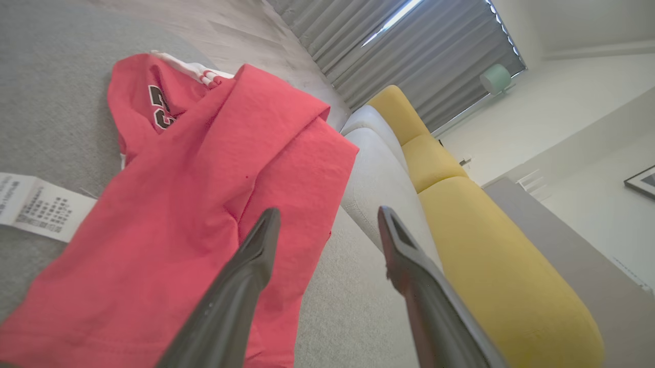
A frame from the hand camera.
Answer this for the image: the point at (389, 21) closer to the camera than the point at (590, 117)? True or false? False.
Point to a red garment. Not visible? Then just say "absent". (194, 194)
